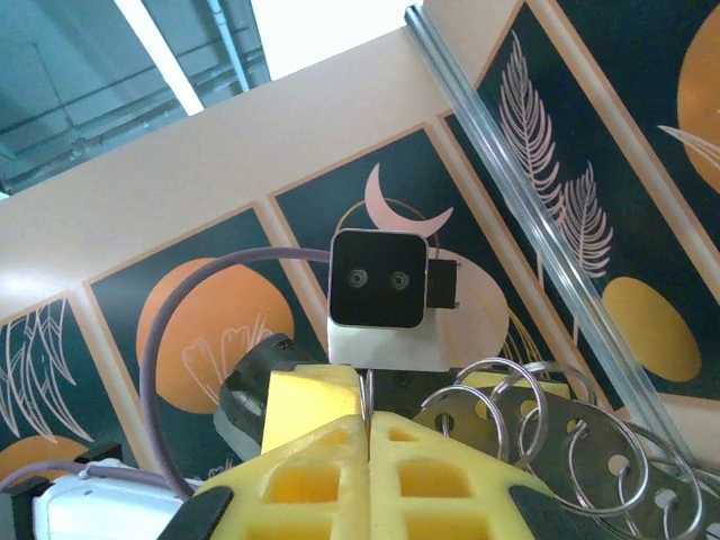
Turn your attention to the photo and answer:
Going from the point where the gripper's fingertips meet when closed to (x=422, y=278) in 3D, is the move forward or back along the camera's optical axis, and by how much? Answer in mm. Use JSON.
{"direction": "forward", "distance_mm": 98}

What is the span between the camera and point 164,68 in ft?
6.939

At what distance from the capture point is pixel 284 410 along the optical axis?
12.0 cm

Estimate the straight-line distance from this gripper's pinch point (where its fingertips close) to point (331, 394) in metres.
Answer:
0.019

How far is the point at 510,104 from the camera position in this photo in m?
0.735

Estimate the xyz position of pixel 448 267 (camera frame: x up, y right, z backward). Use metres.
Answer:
(0.003, 0.039, -0.197)

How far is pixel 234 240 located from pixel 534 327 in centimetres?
55.0

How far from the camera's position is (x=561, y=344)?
2.552 feet

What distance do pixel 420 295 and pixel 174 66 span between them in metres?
2.382

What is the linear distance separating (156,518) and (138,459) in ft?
1.597

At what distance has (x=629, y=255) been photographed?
64.4cm

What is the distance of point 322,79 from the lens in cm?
83.0

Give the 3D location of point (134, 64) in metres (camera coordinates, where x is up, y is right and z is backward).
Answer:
(1.340, -1.437, -2.808)

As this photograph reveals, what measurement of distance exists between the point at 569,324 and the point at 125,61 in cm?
305.8

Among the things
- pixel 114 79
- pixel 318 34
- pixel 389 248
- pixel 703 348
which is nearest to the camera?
pixel 389 248

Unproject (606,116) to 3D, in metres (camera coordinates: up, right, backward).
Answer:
(0.202, 0.316, -0.563)

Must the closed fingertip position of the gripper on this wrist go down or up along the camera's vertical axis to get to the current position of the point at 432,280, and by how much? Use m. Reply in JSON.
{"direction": "up", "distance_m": 0.032}

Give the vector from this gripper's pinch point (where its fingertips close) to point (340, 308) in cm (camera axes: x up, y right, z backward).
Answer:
(2.0, -1.0, -9.6)

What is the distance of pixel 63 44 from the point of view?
248.3cm

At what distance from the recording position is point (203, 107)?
2.516 meters

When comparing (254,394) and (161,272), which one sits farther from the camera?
(161,272)

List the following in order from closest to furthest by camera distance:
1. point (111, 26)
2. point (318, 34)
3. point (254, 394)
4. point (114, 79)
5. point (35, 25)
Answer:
1. point (254, 394)
2. point (318, 34)
3. point (35, 25)
4. point (111, 26)
5. point (114, 79)

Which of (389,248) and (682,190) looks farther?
(682,190)

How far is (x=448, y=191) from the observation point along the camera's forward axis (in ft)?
2.674

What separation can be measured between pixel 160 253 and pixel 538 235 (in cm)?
66.4

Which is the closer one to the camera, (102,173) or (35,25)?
(102,173)

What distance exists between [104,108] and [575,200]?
309.2 cm
